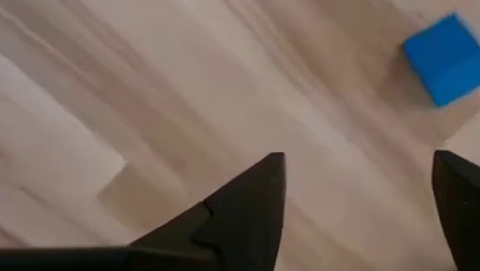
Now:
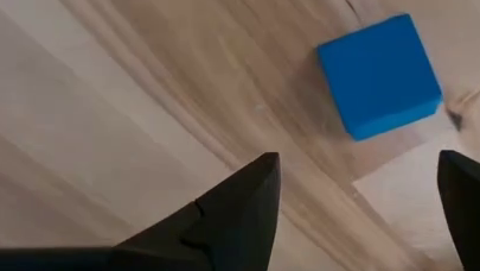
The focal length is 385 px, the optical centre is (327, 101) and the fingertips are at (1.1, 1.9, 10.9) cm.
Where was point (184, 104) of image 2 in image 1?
[320, 92]
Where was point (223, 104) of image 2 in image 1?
[345, 91]
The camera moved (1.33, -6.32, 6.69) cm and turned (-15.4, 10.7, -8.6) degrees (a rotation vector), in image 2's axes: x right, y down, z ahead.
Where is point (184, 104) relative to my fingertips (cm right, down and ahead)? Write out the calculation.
Match in image 1: (320, 92)
Lens distortion: small
Without the rotation = (320, 92) rotated by (15.4, -10.7, 8.6) degrees = (255, -23)
Disparity in y = -23 - 104 = -127 px
Pixels from centre = -23 - 101 = -124 px
Depth = (focal length · move down - pixels from centre · move ahead) / disparity = (385 · (-6.32) - (-124) · 6.69) / (-127) = (-2433.2 - (-829.56)) / (-127) = -1603.64 / (-127) = 12.6 cm
Right of the camera = (x - centre x) · depth / focal length = (184 - 327) · 12.6 / 385 = -4.7 cm
Down from the camera = (y - centre y) · depth / focal length = (104 - 101) · 12.6 / 385 = 0.1 cm
From the fingertips = (right, down, depth) - fingertips = (-4.7, 0.1, 12.6) - (1.1, 1.9, 10.9) = (-5.8, -1.8, 1.7) cm
Is that point where the fingertips would close? no
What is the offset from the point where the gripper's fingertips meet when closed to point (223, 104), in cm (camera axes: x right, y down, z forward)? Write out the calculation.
Match in image 1: (345, 91)
Lens distortion: small
Without the rotation = (345, 91) rotated by (15.4, -10.7, 8.6) degrees = (281, -19)
Disparity in y = -19 - 104 = -123 px
Pixels from centre = -19 - 101 = -120 px
Depth = (focal length · move down - pixels from centre · move ahead) / disparity = (385 · (-6.32) - (-120) · 6.69) / (-123) = (-2433.2 - (-802.8)) / (-123) = -1630.4 / (-123) = 13.3 cm
Right of the camera = (x - centre x) · depth / focal length = (223 - 327) · 13.3 / 385 = -3.6 cm
Down from the camera = (y - centre y) · depth / focal length = (104 - 101) · 13.3 / 385 = 0.1 cm
From the fingertips = (right, down, depth) - fingertips = (-3.6, 0.1, 13.3) - (1.1, 1.9, 10.9) = (-4.7, -1.8, 2.4) cm
Is that point where the fingertips would close? no
